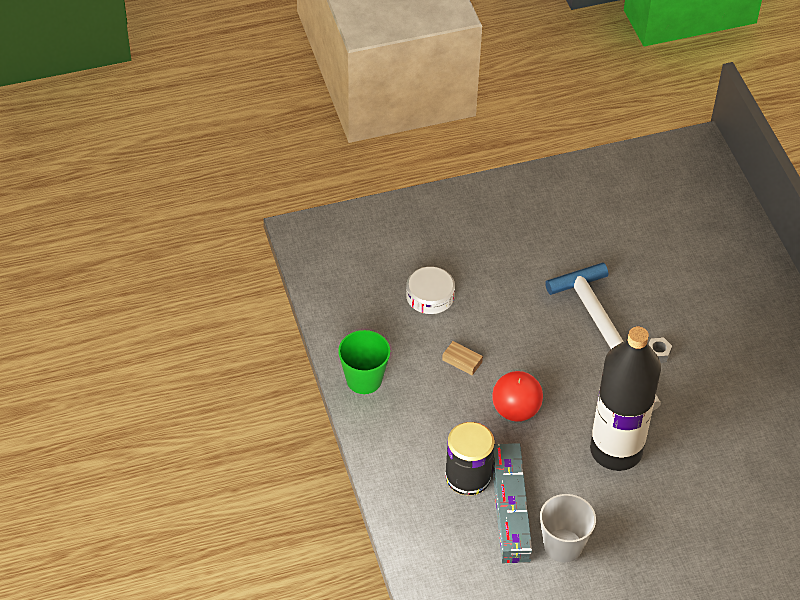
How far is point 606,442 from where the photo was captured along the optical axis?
9.943ft

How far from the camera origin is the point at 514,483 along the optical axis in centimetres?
301.6

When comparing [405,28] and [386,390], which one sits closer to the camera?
[386,390]

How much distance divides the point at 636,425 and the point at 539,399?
190 mm

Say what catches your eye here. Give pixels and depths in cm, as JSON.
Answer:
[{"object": "cup", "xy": [566, 526], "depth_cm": 299.9}, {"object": "hammer", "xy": [590, 301], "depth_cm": 326.7}]

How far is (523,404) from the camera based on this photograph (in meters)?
3.08

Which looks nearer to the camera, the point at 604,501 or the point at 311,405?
the point at 604,501

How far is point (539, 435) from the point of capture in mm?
3120

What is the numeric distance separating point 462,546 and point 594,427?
0.955 feet

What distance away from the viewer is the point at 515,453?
10.012ft

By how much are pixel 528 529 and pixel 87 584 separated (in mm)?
1071

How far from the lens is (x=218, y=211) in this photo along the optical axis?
4237 millimetres

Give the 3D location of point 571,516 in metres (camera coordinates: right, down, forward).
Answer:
(0.271, 0.343, 2.980)

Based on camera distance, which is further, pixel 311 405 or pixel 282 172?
pixel 282 172

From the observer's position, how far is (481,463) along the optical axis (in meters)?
2.97

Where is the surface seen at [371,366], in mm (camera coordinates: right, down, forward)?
(-48, 113, 3196)

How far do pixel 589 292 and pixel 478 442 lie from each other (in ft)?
1.43

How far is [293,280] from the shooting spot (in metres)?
3.32
